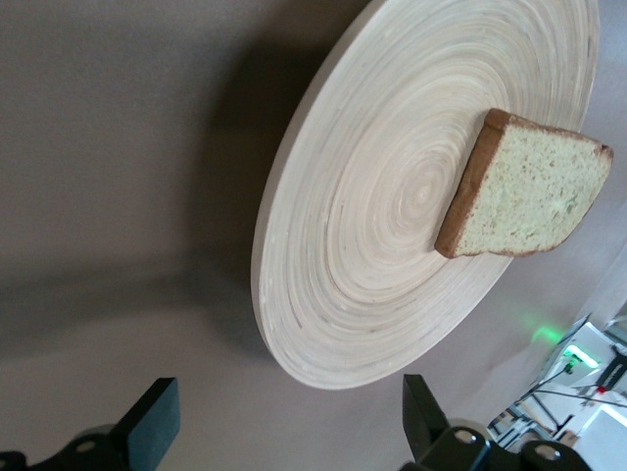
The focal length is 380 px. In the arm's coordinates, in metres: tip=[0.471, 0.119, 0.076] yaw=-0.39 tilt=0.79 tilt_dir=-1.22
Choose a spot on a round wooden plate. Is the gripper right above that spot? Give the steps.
Round wooden plate: pixel (356, 294)
Going straight down, the gripper lands at: (218, 279)
Error right in the image ~ 0.090 m
Error up in the image ~ -0.050 m
Image right, in the arm's axes = (cos(yaw), sin(yaw)) = (cos(-0.39), sin(-0.39)) = (0.925, -0.380)
Image up, in the arm's axes = (-sin(yaw), cos(yaw)) = (0.380, 0.925)
Move = error right * image right + error up * image up = 0.090 * (0.925, -0.380) + (-0.050) * (0.380, 0.925) = (0.064, -0.080) m
Goal = tip + move = (0.471, 0.119) + (0.064, -0.080) = (0.535, 0.039) m
Length of the move = sqrt(0.064**2 + (-0.080)**2) = 0.102 m
Lined up (within 0.02 m)? 0.102 >= 0.02, so no
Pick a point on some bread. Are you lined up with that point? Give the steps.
Bread: pixel (534, 177)
Going straight down, the gripper lands at: (218, 279)
Error right in the image ~ 0.243 m
Error up in the image ~ 0.009 m
Image right, in the arm's axes = (cos(yaw), sin(yaw)) = (cos(-0.39), sin(-0.39)) = (0.925, -0.380)
Image up, in the arm's axes = (-sin(yaw), cos(yaw)) = (0.380, 0.925)
Move = error right * image right + error up * image up = 0.243 * (0.925, -0.380) + 0.009 * (0.380, 0.925) = (0.228, -0.084) m
Goal = tip + move = (0.471, 0.119) + (0.228, -0.084) = (0.699, 0.035) m
Length of the move = sqrt(0.228**2 + (-0.084)**2) = 0.243 m
Lined up (within 0.02 m)? 0.243 >= 0.02, so no
